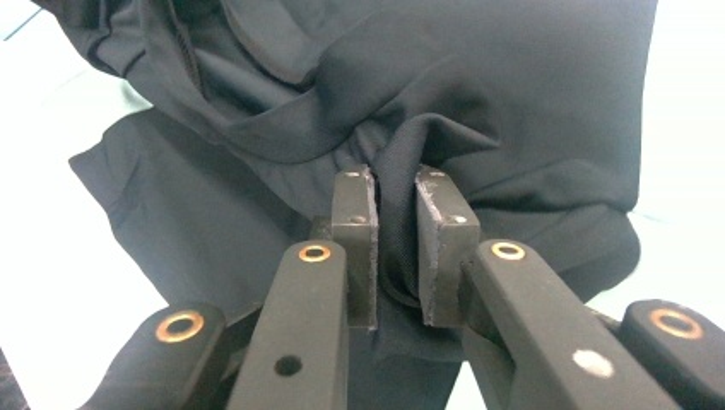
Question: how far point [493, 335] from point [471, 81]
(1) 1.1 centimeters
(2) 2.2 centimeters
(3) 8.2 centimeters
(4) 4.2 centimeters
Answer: (3) 8.2 centimeters

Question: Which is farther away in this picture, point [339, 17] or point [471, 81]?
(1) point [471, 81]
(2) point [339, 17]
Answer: (2) point [339, 17]

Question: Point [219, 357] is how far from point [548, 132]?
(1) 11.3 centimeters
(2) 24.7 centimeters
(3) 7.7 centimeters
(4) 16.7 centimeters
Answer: (1) 11.3 centimeters

